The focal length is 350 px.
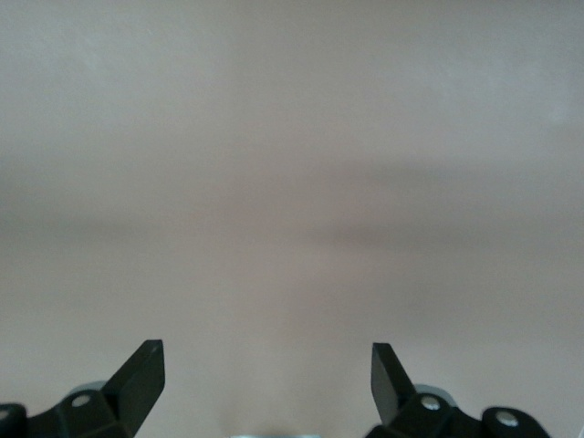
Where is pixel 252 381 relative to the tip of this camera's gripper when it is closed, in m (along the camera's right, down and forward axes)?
(-0.066, 0.237, 0.482)

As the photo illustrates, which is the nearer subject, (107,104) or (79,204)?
(107,104)

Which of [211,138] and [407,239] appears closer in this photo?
[211,138]

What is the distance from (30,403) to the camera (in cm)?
62.6

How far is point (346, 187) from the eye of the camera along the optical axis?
0.539m

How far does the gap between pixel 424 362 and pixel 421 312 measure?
0.367ft

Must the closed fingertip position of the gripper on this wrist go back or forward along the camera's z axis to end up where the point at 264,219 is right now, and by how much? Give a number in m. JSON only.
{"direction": "forward", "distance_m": 0.382}

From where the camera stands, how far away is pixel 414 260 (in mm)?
586

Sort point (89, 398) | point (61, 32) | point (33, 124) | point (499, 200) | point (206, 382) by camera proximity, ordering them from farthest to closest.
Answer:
point (206, 382), point (499, 200), point (33, 124), point (61, 32), point (89, 398)

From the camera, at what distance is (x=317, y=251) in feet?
1.867

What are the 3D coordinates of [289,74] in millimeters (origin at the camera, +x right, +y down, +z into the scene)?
(-6, -200, 481)

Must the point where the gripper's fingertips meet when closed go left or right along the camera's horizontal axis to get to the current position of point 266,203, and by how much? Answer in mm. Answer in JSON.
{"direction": "left", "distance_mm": 31}

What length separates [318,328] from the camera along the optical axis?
2.023 feet

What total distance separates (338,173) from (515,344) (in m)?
0.478

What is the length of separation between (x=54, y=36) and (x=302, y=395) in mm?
686

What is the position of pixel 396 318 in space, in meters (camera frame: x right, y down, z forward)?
(0.180, 0.172, 0.621)

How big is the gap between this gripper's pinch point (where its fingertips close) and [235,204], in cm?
38.9

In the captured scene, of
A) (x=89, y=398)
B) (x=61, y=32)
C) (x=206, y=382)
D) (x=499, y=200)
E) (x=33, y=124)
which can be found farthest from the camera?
(x=206, y=382)

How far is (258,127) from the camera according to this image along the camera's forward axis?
50.2 cm

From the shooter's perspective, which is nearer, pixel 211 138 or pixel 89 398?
pixel 89 398

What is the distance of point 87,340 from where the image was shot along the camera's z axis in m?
0.593

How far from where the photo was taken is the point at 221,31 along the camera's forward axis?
0.458 metres

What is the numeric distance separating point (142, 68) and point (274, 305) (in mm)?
404

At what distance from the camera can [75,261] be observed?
1.791 ft

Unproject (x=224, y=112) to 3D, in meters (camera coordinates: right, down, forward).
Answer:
(-0.098, -0.150, 0.492)

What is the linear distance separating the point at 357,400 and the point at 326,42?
625 millimetres

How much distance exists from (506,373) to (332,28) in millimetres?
694
